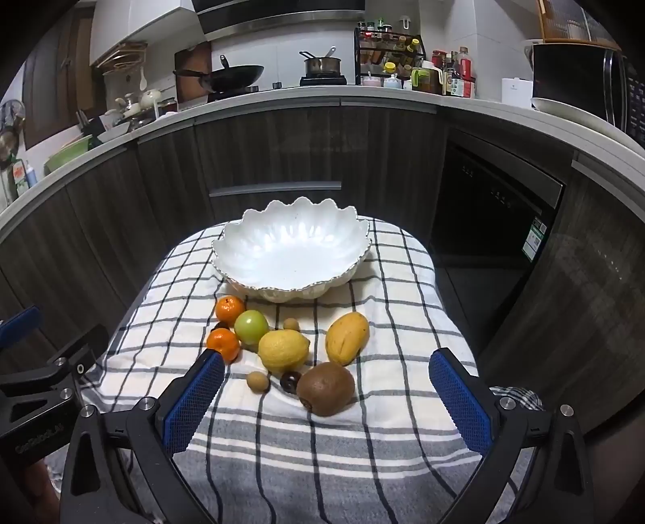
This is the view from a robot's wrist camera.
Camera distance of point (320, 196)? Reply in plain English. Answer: The estimated depth of point (320, 196) from the camera is 98.7 centimeters.
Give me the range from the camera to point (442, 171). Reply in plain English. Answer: The distance from the camera to point (442, 171) is 84.7 centimeters.
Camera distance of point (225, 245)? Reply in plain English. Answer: Point (225, 245) appears at a camera distance of 45.1 centimeters.
